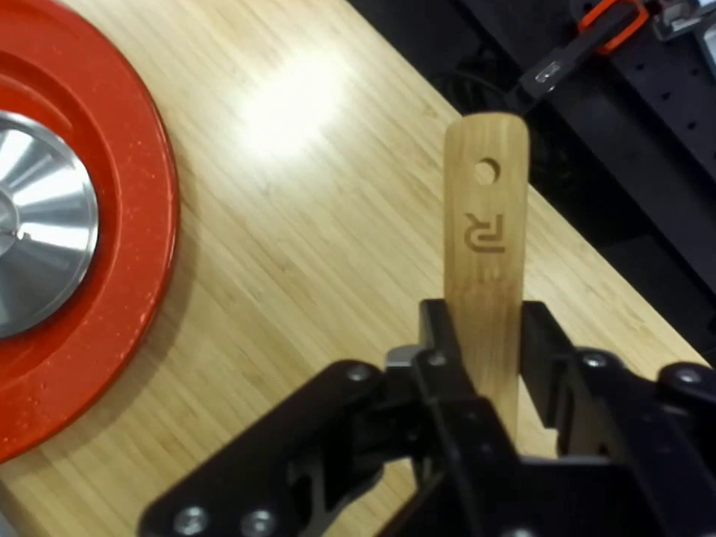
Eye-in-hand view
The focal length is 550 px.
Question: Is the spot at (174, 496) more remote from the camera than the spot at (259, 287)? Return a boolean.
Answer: false

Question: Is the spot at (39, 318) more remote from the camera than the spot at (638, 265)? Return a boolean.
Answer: false

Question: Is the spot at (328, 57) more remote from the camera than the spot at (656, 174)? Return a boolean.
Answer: false

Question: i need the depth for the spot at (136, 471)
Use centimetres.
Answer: approximately 28.9 cm

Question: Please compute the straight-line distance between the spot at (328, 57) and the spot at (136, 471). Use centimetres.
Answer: approximately 24.6 cm

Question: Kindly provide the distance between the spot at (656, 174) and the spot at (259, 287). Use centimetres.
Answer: approximately 27.3 cm

